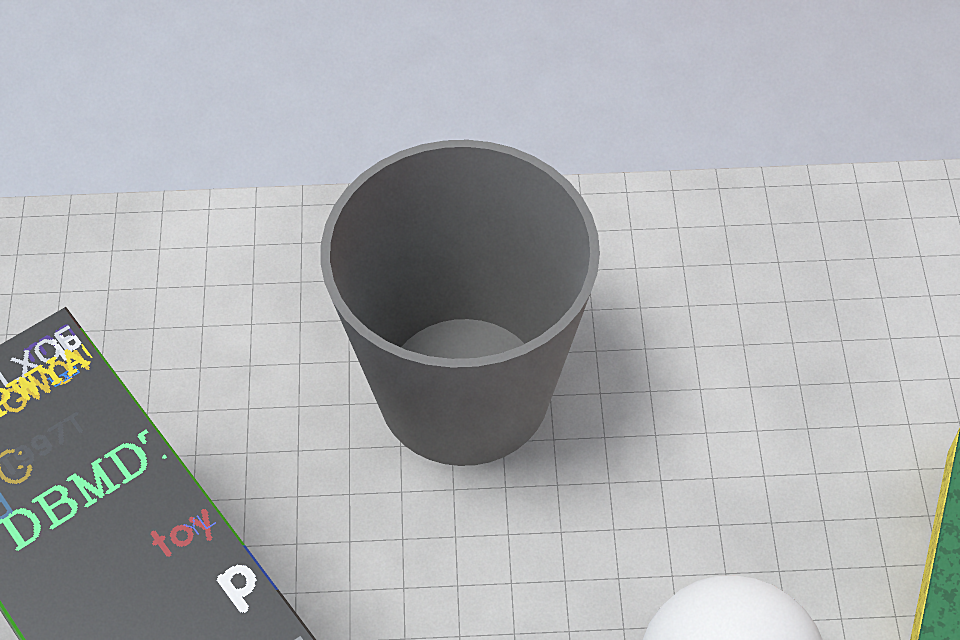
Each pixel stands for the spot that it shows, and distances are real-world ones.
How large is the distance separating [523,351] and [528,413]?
5.6 cm

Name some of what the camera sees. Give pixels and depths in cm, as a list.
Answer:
- cup (461, 291): 58.5 cm

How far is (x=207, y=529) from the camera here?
444 millimetres

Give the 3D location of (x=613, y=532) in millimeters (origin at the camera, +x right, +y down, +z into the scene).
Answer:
(45, 71, 554)

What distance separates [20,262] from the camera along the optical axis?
0.616 metres

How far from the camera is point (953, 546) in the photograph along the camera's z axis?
1.714 feet

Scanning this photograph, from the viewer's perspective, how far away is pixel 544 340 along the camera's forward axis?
1.621 feet

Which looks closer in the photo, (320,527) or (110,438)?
(110,438)

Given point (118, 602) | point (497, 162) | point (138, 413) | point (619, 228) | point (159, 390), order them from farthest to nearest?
point (619, 228)
point (159, 390)
point (497, 162)
point (138, 413)
point (118, 602)

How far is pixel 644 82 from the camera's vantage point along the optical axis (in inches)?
68.40

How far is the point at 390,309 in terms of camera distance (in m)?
0.573

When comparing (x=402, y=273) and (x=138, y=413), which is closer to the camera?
(x=138, y=413)

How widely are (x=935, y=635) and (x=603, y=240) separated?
19.4 cm

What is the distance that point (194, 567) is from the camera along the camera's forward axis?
1.437 ft

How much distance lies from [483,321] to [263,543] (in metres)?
0.113

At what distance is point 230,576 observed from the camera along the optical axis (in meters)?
0.436

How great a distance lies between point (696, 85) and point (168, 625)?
4.528 ft

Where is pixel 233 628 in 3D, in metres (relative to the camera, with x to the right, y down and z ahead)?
(-0.064, 0.080, 0.428)
